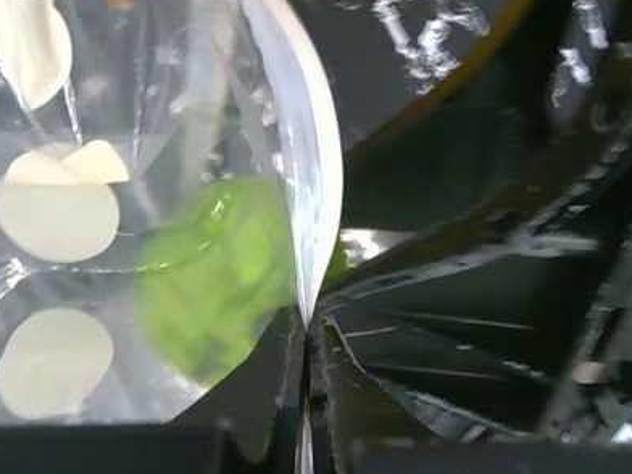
Quick one: depth of point column 529, row 70?
A. 9 centimeters B. 40 centimeters C. 87 centimeters D. 19 centimeters
D. 19 centimeters
Point column 419, row 270 and point column 408, row 223: which one is nearer to the camera?
A. point column 408, row 223 B. point column 419, row 270
B. point column 419, row 270
Quick one: depth of point column 365, row 76?
A. 39 centimeters B. 110 centimeters C. 55 centimeters D. 78 centimeters
A. 39 centimeters
Seen from the camera, which is farther off, point column 300, row 361 or point column 529, row 126?
A. point column 300, row 361 B. point column 529, row 126
B. point column 529, row 126
Give me the range from the camera to point column 455, row 21.
A. 83 centimeters B. 42 centimeters
B. 42 centimeters
Quick check: how far is point column 529, row 70 from point column 408, row 223?
A. 13 centimeters B. 7 centimeters
B. 7 centimeters
What's the spatial distance between point column 529, row 126 and point column 419, row 270?
A. 29 centimeters B. 8 centimeters C. 15 centimeters D. 4 centimeters
B. 8 centimeters
